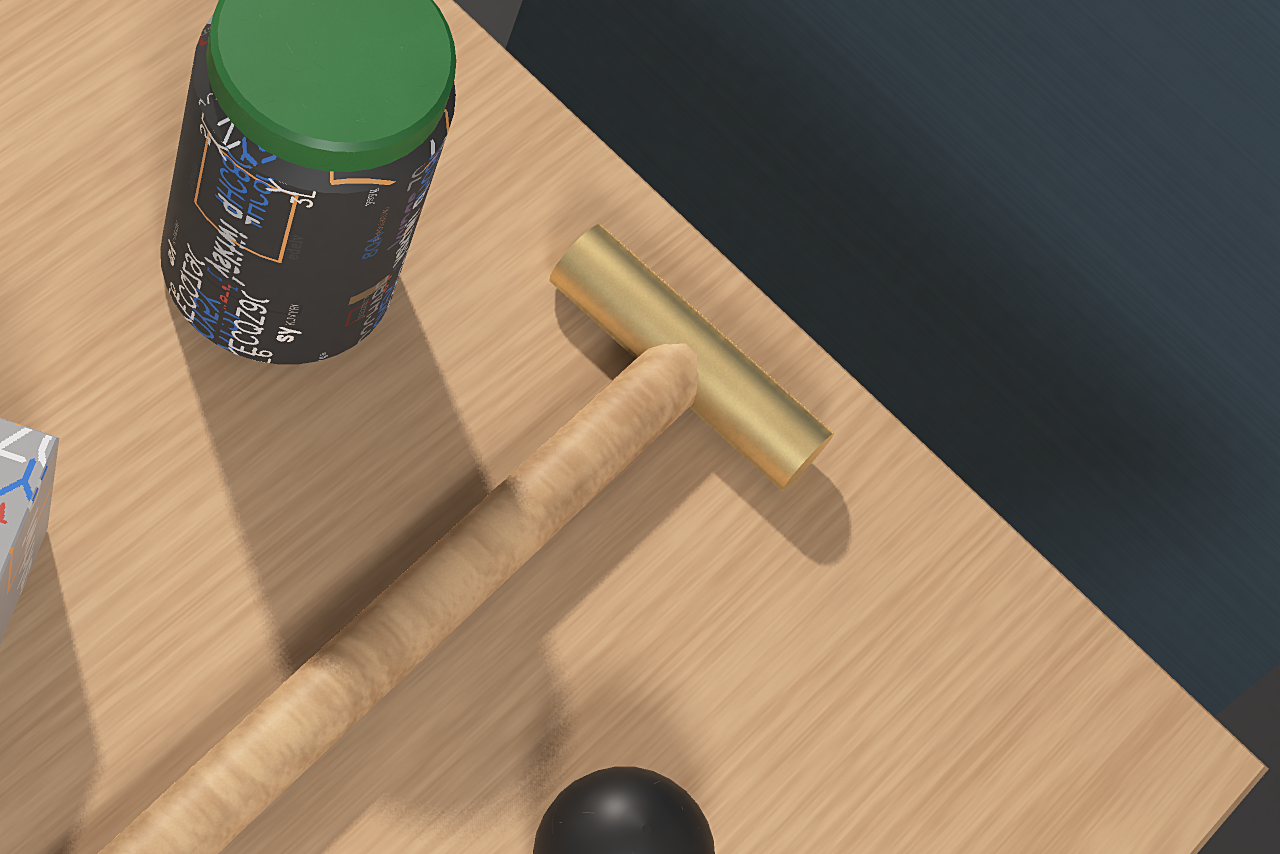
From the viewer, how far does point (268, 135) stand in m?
0.774

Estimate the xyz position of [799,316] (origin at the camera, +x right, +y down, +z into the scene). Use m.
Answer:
(0.086, -0.060, 1.423)

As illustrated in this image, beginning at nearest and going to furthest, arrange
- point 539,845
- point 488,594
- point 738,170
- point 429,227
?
1. point 539,845
2. point 488,594
3. point 429,227
4. point 738,170

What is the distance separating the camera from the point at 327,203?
79.4cm

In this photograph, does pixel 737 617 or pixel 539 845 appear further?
pixel 737 617

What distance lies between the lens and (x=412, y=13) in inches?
31.55

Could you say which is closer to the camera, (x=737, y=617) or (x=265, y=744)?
(x=265, y=744)

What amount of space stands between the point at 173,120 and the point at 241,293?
0.105 meters

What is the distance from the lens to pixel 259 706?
81.2 centimetres

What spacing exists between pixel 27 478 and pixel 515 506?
16.3 centimetres

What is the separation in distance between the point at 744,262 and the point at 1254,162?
0.368 meters

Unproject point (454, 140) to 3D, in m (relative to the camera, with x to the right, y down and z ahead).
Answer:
(-0.067, -0.103, 0.948)

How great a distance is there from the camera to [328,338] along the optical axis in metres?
0.874

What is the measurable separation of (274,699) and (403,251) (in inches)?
6.02

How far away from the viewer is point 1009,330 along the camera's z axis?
130.6cm

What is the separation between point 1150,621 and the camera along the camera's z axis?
4.495 ft

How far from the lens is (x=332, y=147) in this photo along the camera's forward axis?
774mm

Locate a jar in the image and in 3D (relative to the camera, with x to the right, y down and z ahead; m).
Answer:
(304, 169), at (-0.100, -0.077, 0.785)
